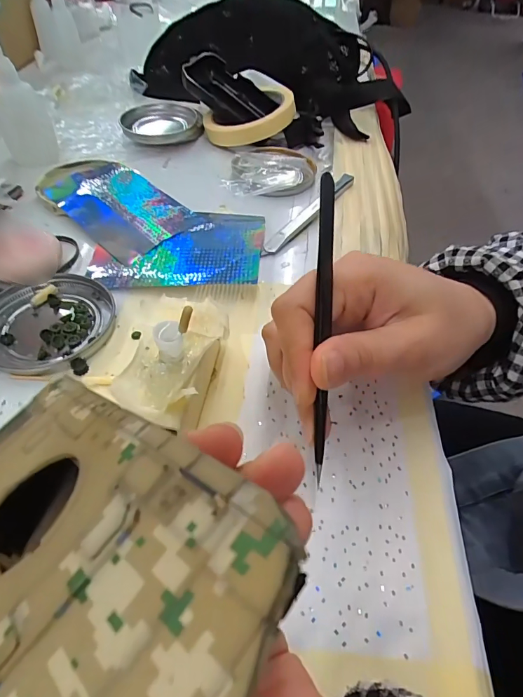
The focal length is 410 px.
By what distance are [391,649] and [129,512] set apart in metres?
0.148

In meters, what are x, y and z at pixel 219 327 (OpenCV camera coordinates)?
(-0.022, -0.011, 0.213)

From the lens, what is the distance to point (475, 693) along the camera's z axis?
147 mm

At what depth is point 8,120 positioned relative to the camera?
360 millimetres

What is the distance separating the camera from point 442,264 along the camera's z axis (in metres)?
0.240

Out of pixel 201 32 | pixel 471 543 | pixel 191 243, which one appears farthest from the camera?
pixel 201 32

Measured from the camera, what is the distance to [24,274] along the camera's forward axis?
27.6cm

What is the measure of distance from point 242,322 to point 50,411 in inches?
6.84

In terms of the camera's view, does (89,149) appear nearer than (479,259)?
No

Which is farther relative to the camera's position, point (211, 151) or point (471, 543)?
point (211, 151)

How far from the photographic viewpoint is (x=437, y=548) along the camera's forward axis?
18.1 centimetres

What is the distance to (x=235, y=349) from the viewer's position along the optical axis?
0.815 feet

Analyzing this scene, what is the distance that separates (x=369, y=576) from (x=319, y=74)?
0.547 metres

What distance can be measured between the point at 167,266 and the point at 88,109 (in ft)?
1.019

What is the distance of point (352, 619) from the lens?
6.29 inches

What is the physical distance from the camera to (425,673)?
0.147m

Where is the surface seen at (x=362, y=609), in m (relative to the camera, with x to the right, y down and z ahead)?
(0.040, 0.104, 0.162)

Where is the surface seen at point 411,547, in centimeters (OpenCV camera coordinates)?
(6.5, 8.6, 17.7)

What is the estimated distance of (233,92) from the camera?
444mm

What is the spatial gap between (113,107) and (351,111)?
0.912ft

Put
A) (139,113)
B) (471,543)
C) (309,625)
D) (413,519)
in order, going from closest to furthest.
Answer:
(309,625), (413,519), (471,543), (139,113)

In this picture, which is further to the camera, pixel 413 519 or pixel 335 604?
pixel 413 519

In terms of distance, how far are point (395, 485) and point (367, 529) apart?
2.6cm
